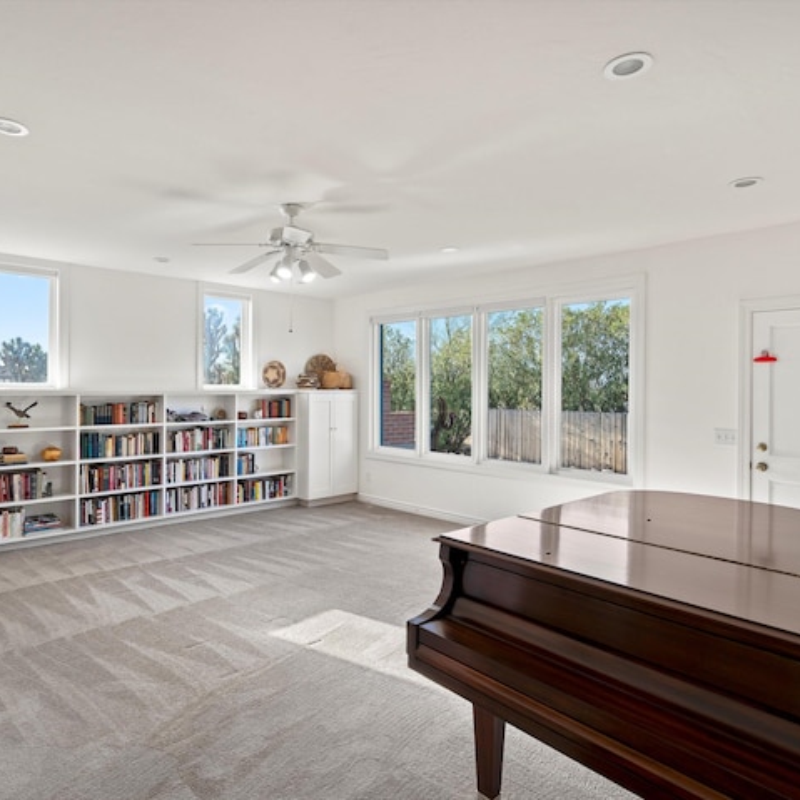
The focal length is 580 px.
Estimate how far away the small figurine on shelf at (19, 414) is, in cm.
506.2
